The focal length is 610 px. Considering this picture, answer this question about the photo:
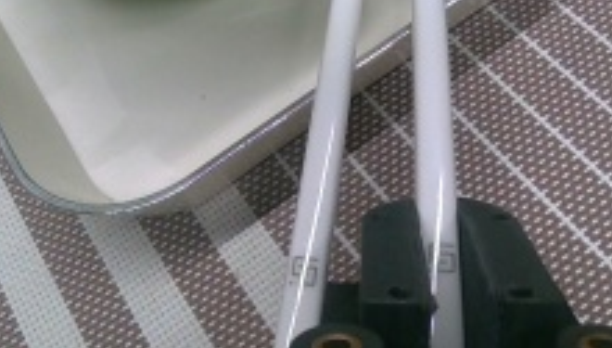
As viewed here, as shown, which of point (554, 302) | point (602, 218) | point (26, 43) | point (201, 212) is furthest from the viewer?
point (26, 43)

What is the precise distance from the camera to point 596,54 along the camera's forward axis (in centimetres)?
13.5

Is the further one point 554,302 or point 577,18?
point 577,18

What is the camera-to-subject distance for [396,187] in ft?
0.422

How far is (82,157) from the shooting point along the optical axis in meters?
0.153

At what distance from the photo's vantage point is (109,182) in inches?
5.82

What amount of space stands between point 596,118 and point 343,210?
5.9 centimetres

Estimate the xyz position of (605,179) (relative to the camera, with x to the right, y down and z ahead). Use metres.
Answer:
(0.063, 0.001, 0.121)

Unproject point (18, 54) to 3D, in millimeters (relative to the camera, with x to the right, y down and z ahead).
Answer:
(-77, -32, 174)

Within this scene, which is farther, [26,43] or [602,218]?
[26,43]

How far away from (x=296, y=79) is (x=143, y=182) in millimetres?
43

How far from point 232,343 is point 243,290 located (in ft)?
0.037

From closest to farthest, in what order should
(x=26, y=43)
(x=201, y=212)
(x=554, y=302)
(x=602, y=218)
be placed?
(x=554, y=302), (x=602, y=218), (x=201, y=212), (x=26, y=43)

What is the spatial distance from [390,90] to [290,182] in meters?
0.032

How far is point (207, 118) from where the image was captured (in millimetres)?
150

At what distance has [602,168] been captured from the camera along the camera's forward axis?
0.123m

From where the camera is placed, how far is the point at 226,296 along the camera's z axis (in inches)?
5.12

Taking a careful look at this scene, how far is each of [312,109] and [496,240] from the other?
0.141ft

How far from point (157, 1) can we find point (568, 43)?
0.353 feet

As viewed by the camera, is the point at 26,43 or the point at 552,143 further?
the point at 26,43

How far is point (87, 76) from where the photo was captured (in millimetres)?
165

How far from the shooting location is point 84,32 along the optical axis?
0.565 feet

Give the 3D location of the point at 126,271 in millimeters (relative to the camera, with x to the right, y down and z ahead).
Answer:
(-40, 22, 139)
